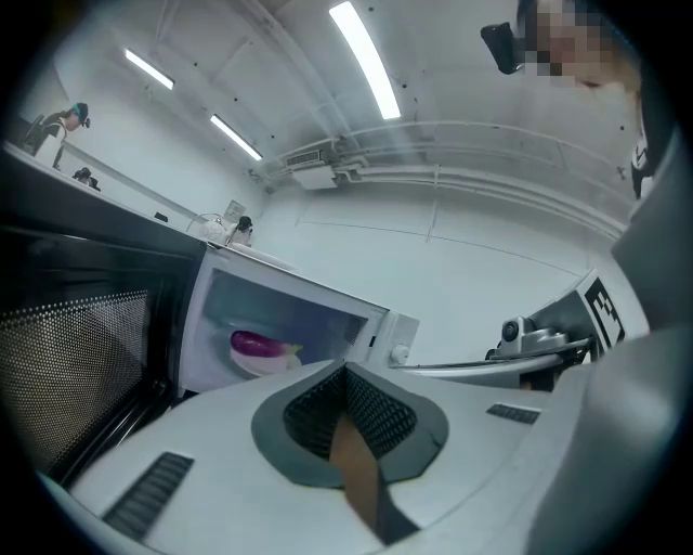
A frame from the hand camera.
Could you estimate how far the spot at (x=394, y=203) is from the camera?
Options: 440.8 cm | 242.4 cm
242.4 cm
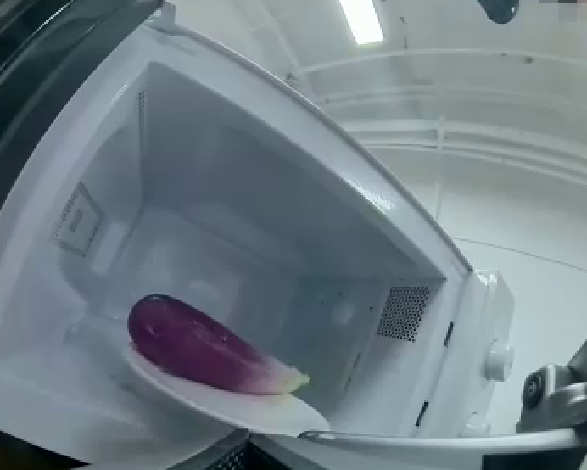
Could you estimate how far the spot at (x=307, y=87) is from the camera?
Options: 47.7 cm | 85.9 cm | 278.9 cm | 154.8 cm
278.9 cm
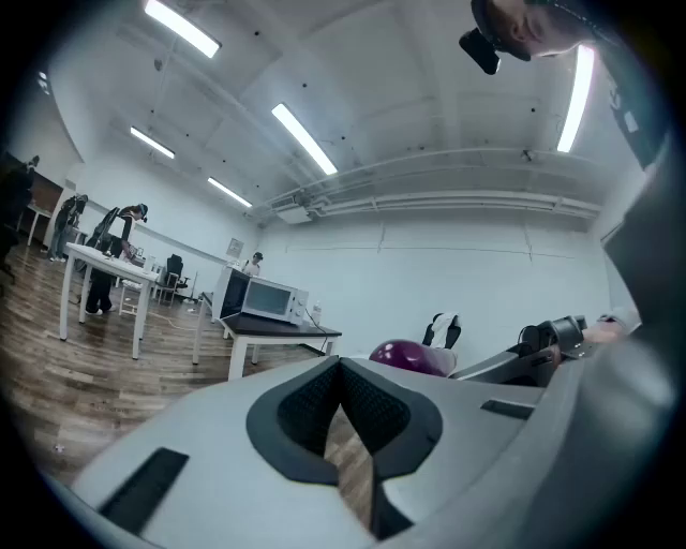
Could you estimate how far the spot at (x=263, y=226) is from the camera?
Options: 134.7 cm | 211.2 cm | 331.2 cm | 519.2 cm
519.2 cm
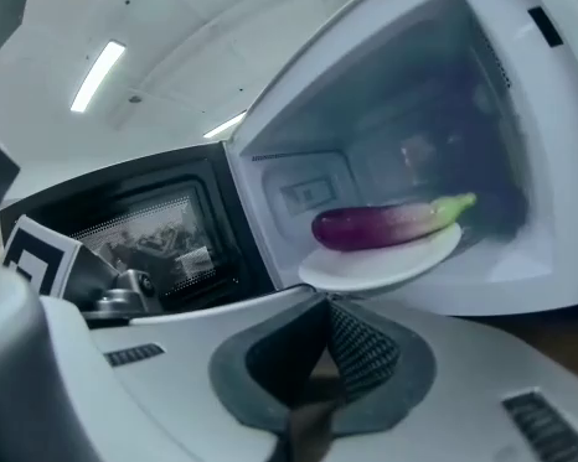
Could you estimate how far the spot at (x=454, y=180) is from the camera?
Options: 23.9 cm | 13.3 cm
23.9 cm
